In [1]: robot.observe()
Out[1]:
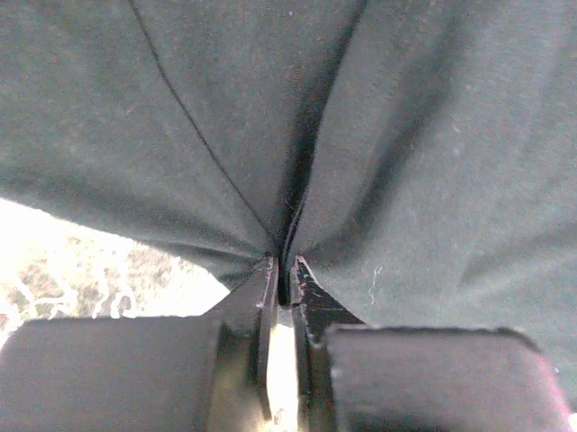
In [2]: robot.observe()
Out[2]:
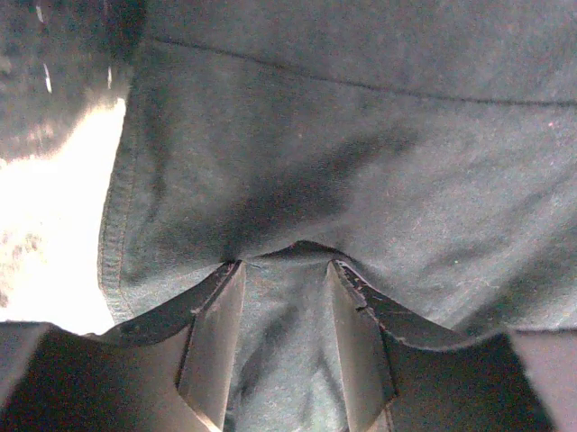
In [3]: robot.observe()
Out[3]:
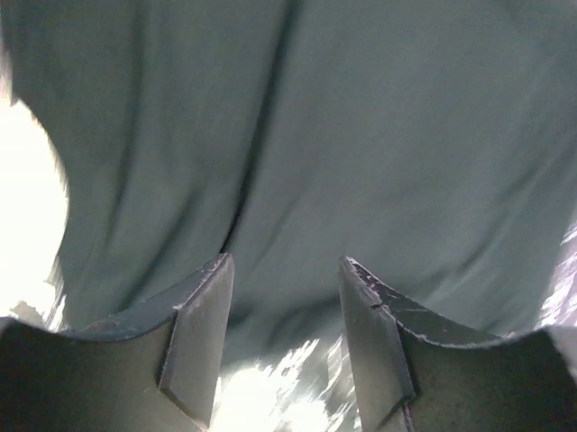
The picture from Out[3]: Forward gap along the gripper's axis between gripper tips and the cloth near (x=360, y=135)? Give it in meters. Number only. 0.197
